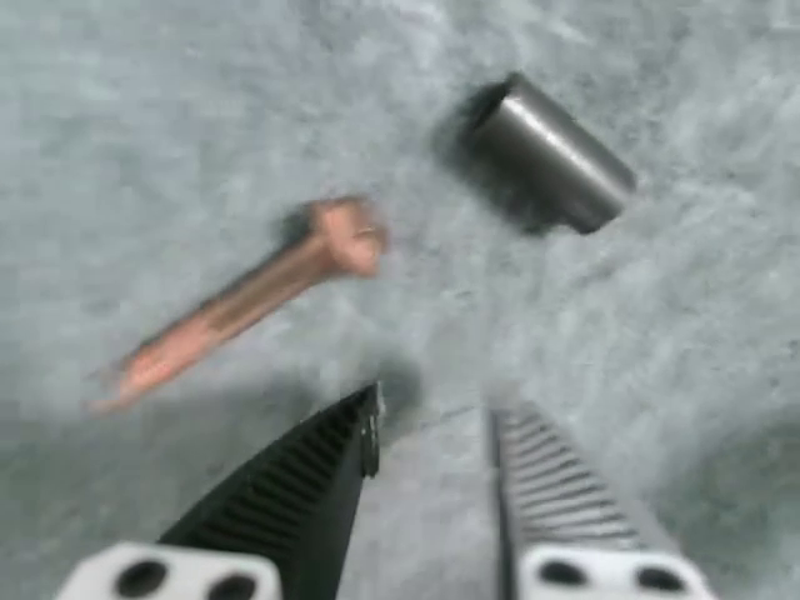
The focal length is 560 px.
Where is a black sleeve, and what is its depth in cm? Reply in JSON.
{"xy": [550, 153], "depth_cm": 11.4}
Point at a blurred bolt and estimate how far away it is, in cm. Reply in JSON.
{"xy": [239, 301], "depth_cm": 12.8}
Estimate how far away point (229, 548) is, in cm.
8.3
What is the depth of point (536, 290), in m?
0.14
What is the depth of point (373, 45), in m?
0.11
